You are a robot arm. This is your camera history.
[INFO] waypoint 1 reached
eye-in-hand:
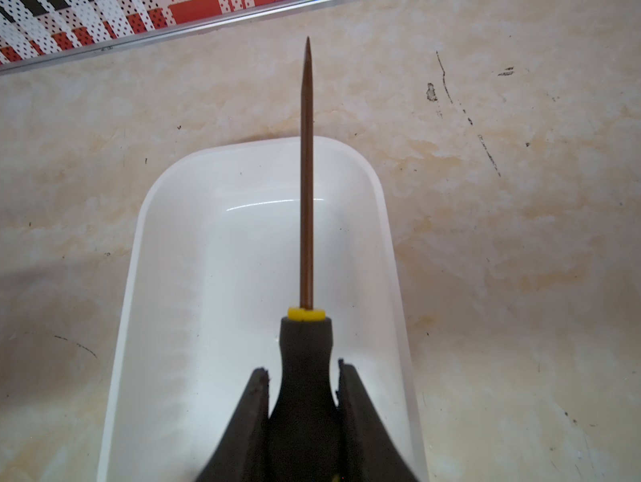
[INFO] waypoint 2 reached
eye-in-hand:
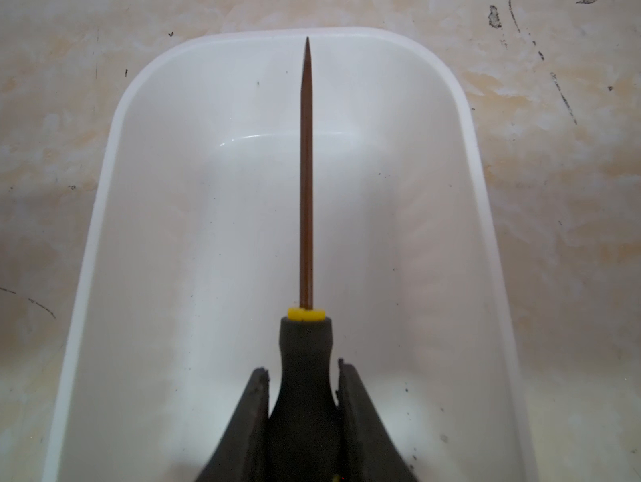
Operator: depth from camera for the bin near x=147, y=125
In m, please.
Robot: 0.131 m
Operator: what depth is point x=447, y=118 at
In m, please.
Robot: 0.128 m
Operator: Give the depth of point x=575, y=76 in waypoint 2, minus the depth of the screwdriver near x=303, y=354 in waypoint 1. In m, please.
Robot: 0.120 m
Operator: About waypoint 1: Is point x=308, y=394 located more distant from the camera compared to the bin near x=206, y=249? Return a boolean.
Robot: false
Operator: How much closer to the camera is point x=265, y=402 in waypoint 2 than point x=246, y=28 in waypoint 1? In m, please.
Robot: 0.248 m
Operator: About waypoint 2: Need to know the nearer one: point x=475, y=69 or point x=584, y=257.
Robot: point x=584, y=257
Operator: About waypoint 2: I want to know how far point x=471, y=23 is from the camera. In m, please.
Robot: 0.221 m
